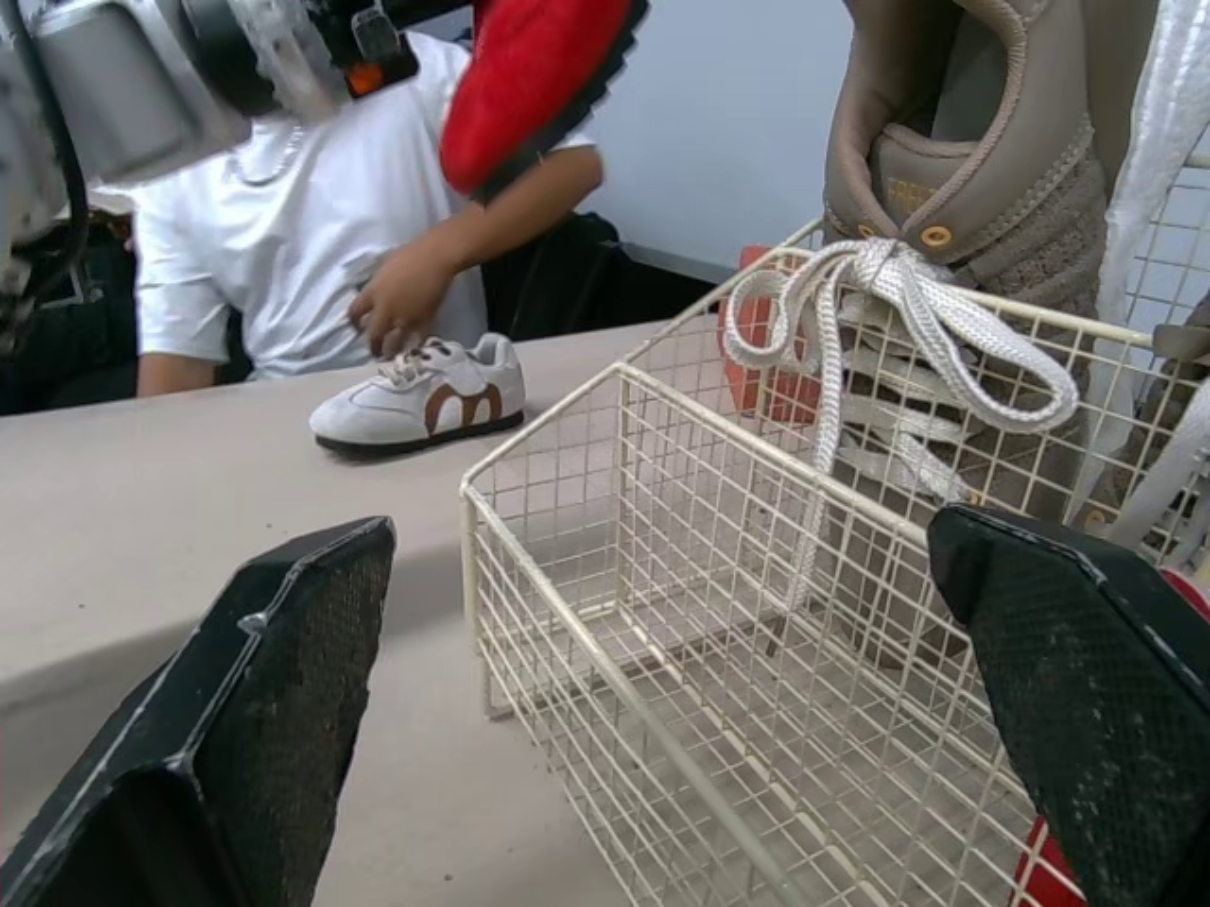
i need to know: does the basket @ [762, 732] go farther from the camera or closer to the camera when it's moved to the white shirt @ [284, 250]? farther
Starting from the white shoe @ [443, 392], which way in the image do you go to reach the basket @ [762, 732]: up or down? down
If the robot picked up the basket @ [762, 732], which way would it have to carry it in the image to reach the white shirt @ [284, 250], down or up? up
Quick one: the white shoe @ [443, 392] narrower than 1.1 inches? No.
relative to the white shirt @ [284, 250], is the basket @ [762, 732] left or right in the picture? right
If the robot picked up the white shirt @ [284, 250] and set it down at the white shoe @ [443, 392], would the object move farther from the camera or closer to the camera? closer
